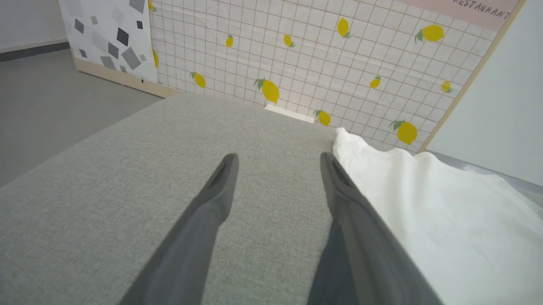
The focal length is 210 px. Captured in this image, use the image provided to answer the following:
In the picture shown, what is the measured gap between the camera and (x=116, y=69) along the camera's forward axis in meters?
1.017

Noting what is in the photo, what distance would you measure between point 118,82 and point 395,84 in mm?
1291

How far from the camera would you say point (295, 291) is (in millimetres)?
156

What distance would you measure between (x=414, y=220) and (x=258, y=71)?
75.2 cm

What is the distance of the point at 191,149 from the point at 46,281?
17.0cm

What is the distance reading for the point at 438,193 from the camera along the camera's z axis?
0.277 m

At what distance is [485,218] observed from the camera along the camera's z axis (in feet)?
0.844

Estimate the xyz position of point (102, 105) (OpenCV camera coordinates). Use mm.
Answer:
(-758, -180, 919)

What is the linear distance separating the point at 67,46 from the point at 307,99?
164.5 cm

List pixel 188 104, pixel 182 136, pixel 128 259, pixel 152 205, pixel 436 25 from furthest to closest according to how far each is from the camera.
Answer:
pixel 436 25 → pixel 188 104 → pixel 182 136 → pixel 152 205 → pixel 128 259

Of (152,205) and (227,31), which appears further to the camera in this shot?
(227,31)

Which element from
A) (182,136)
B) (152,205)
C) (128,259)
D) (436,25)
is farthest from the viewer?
(436,25)

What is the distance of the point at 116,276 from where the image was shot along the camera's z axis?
0.472 ft

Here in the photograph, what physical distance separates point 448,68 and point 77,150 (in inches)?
37.27

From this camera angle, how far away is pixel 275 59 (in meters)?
0.799

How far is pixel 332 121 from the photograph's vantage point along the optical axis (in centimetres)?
86.4

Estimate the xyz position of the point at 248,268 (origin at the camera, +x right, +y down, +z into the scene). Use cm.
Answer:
(-1.8, 9.8, 16.3)

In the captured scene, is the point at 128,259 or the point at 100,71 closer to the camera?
the point at 128,259

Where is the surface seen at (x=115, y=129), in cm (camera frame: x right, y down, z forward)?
(-21.2, -2.1, 28.1)

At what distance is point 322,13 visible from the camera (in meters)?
0.683

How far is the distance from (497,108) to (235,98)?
1093mm

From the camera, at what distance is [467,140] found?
0.910 meters

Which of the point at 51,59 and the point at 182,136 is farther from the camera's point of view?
the point at 51,59
